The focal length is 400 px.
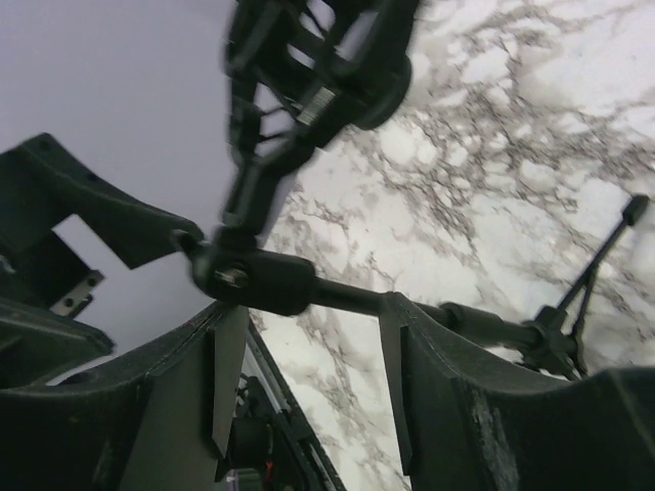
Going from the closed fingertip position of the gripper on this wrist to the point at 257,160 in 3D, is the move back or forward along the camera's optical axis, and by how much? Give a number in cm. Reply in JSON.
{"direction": "back", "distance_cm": 3.0}

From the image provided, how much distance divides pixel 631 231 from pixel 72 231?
66.9 cm

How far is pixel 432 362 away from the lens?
0.262 feet

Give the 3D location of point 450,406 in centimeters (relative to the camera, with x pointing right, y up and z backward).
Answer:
(1.9, -2.5, -6.4)

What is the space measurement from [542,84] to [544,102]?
0.064 feet

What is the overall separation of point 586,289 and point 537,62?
0.714 ft

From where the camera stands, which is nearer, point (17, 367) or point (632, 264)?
point (17, 367)

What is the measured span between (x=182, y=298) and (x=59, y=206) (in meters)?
0.494

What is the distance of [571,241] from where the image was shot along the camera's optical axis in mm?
307

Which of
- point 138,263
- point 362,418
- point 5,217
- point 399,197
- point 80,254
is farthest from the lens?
point 80,254

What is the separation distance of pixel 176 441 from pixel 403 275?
1.217 feet

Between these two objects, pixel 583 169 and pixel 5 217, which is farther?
pixel 583 169

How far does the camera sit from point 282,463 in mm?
500

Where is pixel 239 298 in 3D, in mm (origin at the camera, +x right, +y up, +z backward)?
(-28, -16, -125)

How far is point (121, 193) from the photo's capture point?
0.246m

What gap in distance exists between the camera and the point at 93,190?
24.0 centimetres

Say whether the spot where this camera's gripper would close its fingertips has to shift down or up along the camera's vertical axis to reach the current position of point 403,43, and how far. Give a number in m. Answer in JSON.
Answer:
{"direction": "up", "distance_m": 0.069}

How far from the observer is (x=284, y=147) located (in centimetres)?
11.1

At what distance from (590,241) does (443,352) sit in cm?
27.2

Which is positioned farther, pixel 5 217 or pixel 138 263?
pixel 138 263

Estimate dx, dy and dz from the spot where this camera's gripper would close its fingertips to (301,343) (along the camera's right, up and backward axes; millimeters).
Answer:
(-33, -110, -398)

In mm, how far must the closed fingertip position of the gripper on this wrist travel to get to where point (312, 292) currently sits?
12

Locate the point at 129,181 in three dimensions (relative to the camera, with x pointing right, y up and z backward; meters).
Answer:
(-0.297, 0.098, -0.590)

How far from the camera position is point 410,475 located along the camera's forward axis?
0.318 feet

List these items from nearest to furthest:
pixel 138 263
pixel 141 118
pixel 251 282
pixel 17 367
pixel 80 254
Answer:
pixel 251 282 → pixel 17 367 → pixel 138 263 → pixel 141 118 → pixel 80 254

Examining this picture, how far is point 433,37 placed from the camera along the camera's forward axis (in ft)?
1.597

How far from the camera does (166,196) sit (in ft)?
2.050
